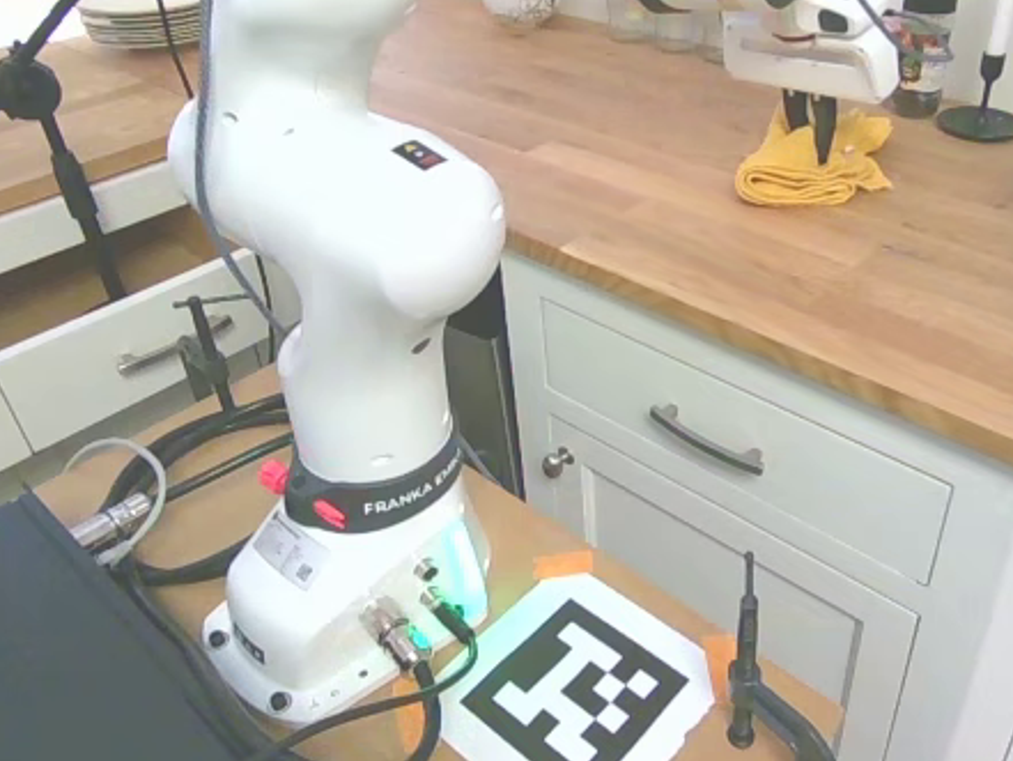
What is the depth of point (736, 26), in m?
0.97
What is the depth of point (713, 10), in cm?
83.8
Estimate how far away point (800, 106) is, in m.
0.99
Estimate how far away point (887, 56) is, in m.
0.89
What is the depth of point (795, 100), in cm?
98.8
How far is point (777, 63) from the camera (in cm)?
96.6
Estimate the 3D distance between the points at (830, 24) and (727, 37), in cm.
14.9
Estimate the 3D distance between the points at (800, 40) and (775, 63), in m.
0.06
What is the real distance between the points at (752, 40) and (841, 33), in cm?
12.9
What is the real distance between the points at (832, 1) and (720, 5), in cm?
12.8
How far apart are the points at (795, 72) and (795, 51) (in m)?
0.02
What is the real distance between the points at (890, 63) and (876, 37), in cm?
3.2
